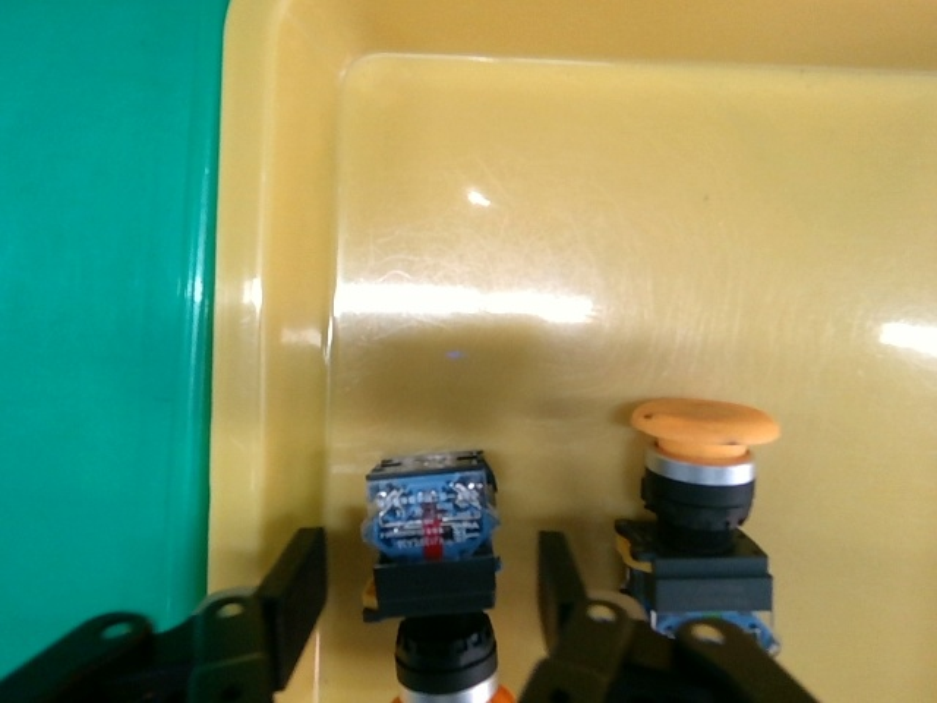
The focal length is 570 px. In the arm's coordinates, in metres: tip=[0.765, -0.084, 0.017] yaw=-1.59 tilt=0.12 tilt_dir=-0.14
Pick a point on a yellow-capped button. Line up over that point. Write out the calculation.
Yellow-capped button: pixel (428, 563)
Spot straight below the gripper: (434, 560)
Error right in the picture ≈ -0.001 m
Error up in the picture ≈ 0.005 m
Picture right, in the arm's axes = (cos(yaw), sin(yaw)) = (cos(-1.59), sin(-1.59)) = (-0.019, -1.000)
Picture up, in the arm's axes = (-sin(yaw), cos(yaw)) = (1.000, -0.019)
Move = error right × picture right + error up × picture up = -0.001 × (-0.019, -1.000) + 0.005 × (1.000, -0.019) = (0.005, 0.001) m
New position = tip + move = (0.765, -0.084) + (0.005, 0.001) = (0.770, -0.083) m
Distance to move = √(0.005² + 0.001²) = 0.005 m
Lined up before moving (within 0.02 m)? 0.005 < 0.02, so yes
